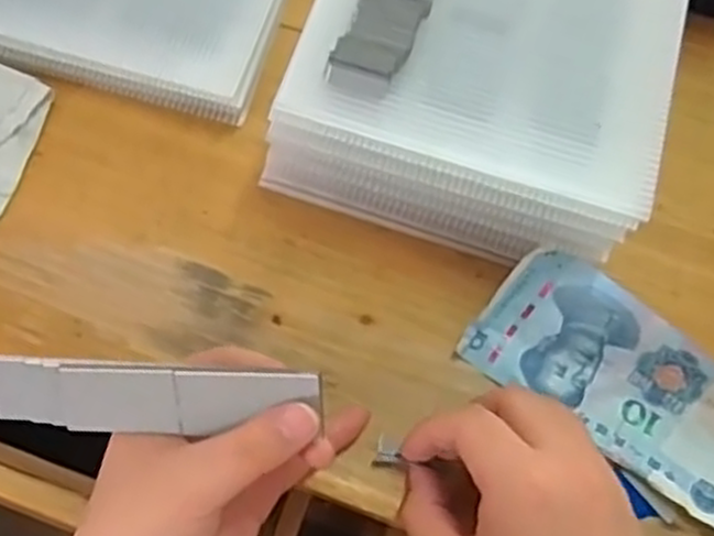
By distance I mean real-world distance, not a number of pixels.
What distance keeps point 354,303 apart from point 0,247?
0.168 meters

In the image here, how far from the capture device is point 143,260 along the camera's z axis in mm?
380

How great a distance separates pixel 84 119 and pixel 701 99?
32.9cm

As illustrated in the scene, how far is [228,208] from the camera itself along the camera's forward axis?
1.306 ft

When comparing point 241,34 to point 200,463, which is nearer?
point 200,463

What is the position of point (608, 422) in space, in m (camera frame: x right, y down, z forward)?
(0.111, 0.069, 0.379)

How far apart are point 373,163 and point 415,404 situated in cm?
10.6

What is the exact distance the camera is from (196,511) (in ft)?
0.903

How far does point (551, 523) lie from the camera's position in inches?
11.16

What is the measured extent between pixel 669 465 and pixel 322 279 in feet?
0.567

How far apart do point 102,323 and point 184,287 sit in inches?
1.59

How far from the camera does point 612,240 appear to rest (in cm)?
36.2

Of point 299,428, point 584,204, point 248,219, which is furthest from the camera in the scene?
point 248,219

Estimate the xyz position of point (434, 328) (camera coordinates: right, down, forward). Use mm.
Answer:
(35, 28, 385)

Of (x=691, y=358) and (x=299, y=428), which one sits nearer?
(x=299, y=428)

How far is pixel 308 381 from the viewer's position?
28.2 centimetres

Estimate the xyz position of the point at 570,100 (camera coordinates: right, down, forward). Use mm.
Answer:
(91, -72, 364)

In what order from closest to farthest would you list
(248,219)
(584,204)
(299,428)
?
(299,428), (584,204), (248,219)

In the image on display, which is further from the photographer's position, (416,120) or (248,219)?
(248,219)

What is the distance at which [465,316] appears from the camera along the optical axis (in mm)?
391

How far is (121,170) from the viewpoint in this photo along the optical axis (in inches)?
15.65

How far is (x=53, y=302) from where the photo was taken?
36.6cm

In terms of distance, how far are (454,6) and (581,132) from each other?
82 millimetres
